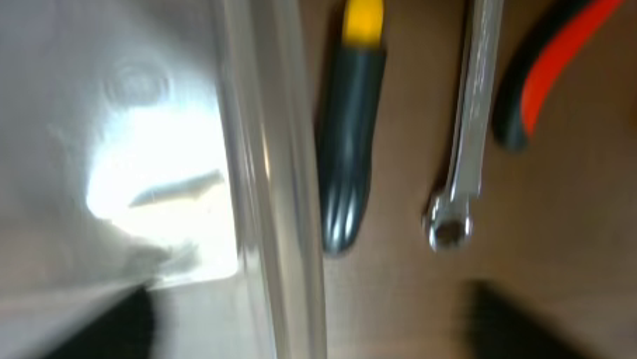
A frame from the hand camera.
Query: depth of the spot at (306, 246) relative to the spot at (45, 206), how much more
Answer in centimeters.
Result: approx. 2.5 cm
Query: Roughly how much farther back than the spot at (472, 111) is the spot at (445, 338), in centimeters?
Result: approx. 6.1 cm
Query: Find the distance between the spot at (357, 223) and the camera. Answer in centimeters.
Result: approx. 16.1 cm
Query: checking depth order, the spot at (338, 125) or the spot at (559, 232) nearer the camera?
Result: the spot at (338, 125)
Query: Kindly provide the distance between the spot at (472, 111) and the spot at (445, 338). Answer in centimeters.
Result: approx. 11.7 cm
